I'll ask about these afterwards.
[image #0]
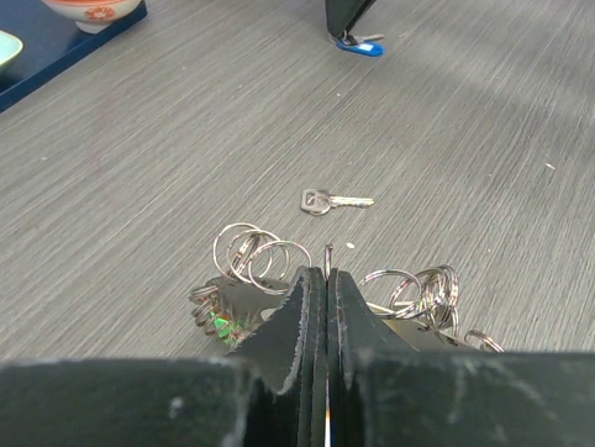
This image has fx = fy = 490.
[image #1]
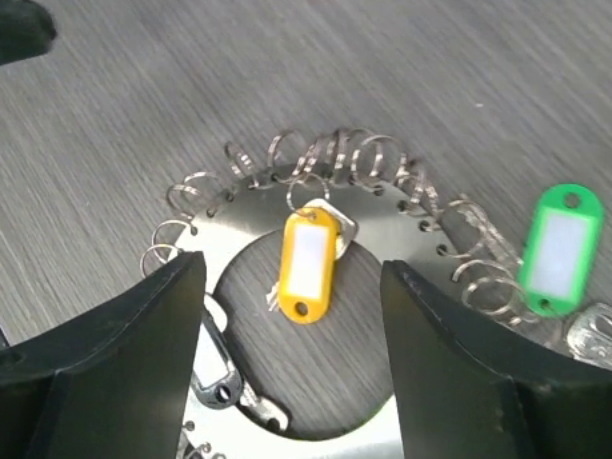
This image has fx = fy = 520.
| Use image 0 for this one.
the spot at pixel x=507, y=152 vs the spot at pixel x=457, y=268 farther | the spot at pixel x=507, y=152 |
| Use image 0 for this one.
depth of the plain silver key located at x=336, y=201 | 355 mm |
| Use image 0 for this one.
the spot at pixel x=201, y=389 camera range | 34 mm |
